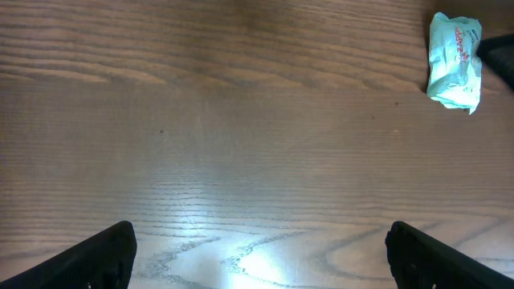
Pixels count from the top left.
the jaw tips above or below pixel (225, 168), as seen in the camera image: below
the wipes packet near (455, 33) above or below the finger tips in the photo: above
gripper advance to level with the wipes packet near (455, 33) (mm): 274
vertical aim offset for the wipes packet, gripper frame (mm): 56 up
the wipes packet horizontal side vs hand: right
